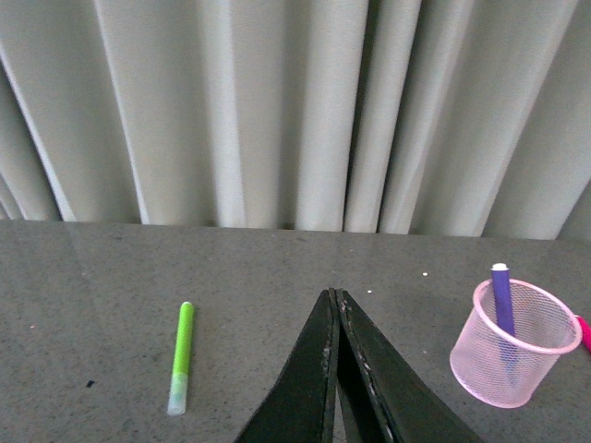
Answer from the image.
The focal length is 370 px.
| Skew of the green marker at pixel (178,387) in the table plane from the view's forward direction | 11° |
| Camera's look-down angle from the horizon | 31° |
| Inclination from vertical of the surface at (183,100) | 5° |
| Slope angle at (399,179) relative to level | 86° |
